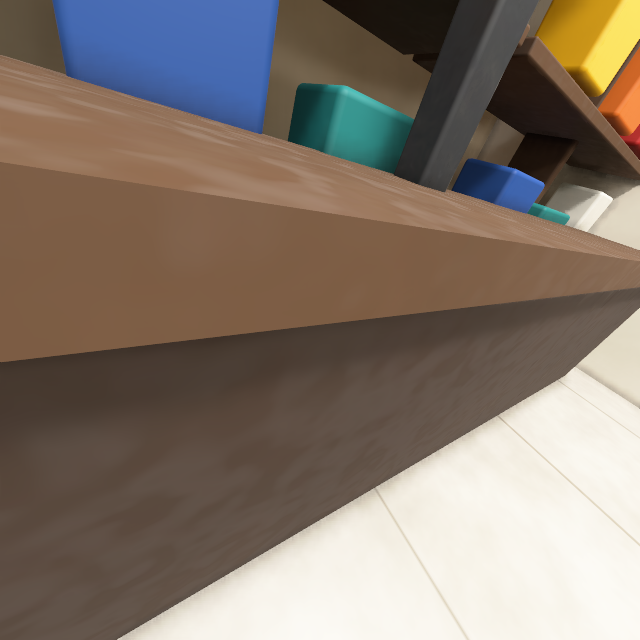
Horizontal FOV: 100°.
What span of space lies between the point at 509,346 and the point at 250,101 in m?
0.548

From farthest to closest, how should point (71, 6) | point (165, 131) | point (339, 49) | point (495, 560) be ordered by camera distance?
point (339, 49), point (495, 560), point (71, 6), point (165, 131)

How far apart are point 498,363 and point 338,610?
499 millimetres

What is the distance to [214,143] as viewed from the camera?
0.163 m

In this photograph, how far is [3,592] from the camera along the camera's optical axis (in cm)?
18.1

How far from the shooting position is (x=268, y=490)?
0.306m

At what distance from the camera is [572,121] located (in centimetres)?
77.1

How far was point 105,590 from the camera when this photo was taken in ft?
0.840

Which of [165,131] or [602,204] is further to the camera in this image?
[602,204]

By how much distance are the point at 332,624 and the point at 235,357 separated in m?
0.549

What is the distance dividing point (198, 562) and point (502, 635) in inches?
22.01

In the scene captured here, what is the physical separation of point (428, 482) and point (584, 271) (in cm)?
60.4

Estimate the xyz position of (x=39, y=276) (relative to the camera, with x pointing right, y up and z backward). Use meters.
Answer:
(-0.067, 0.010, -0.064)

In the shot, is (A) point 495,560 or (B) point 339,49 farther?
(B) point 339,49

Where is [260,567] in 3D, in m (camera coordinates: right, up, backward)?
(-0.103, -0.428, -0.465)

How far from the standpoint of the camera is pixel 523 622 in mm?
501

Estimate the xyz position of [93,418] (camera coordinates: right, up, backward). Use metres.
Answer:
(-0.111, -0.048, -0.132)

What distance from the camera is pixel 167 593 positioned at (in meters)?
0.353

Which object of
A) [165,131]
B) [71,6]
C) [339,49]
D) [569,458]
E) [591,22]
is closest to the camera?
[165,131]

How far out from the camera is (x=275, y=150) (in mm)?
243

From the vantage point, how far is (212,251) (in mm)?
81

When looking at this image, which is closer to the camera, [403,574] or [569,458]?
[403,574]

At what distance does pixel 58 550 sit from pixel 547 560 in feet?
2.923
